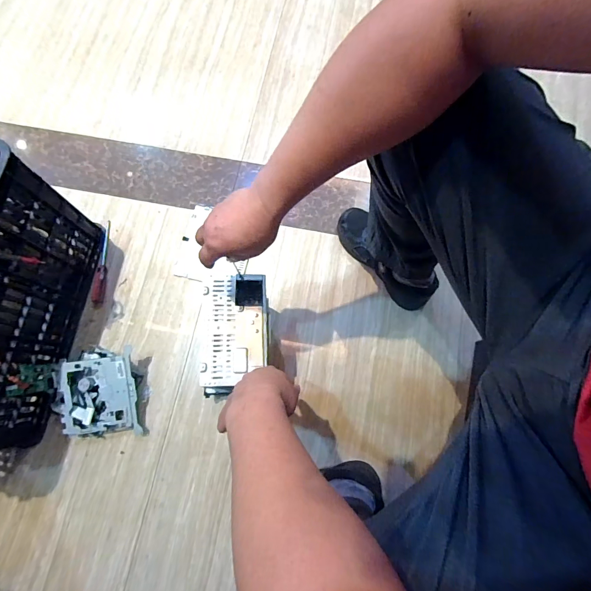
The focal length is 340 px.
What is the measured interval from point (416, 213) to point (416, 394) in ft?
1.439

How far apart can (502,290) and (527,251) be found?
1.94 inches

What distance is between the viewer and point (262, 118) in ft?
2.791

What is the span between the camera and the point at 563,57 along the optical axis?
210mm

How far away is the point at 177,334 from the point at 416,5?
2.173ft

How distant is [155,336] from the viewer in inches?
28.42

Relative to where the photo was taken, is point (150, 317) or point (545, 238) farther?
point (150, 317)

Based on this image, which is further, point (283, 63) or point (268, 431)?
point (283, 63)

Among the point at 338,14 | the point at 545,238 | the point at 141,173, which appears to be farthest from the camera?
the point at 338,14

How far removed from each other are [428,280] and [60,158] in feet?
3.017

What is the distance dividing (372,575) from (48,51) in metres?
1.304

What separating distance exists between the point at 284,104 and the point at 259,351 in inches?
26.71

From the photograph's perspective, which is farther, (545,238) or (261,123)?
(261,123)

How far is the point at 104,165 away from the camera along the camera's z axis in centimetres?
83.6

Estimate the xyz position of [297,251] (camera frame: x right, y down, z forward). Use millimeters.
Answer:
(6, -100, 769)

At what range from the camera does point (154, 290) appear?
75.0 centimetres

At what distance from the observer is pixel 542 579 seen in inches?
9.86

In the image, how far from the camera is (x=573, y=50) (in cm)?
20.3

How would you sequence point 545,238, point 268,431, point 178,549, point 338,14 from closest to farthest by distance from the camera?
point 268,431 < point 545,238 < point 178,549 < point 338,14

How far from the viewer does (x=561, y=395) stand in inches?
12.88

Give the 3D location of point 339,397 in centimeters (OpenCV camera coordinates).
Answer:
(9.1, 20.9, 69.1)

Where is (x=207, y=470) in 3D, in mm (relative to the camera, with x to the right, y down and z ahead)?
(-170, 340, 654)

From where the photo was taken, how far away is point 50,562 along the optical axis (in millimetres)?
626
